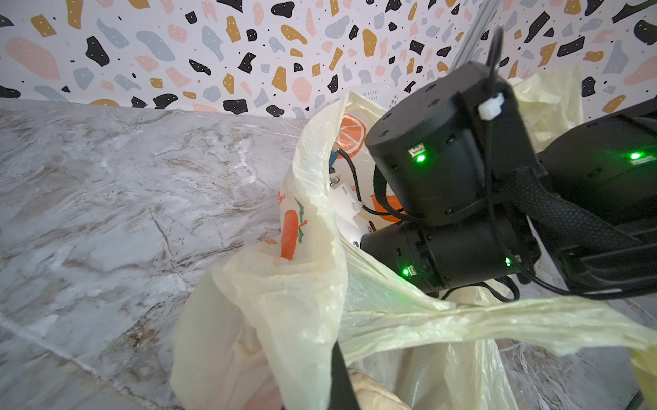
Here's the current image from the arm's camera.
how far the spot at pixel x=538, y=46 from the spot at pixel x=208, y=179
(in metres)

0.826

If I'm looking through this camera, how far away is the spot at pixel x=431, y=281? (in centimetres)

15.9

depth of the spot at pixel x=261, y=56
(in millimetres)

533

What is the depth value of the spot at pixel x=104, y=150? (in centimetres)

37.3

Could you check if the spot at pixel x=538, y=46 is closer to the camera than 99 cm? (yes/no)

yes

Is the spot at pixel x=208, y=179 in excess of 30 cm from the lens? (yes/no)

yes

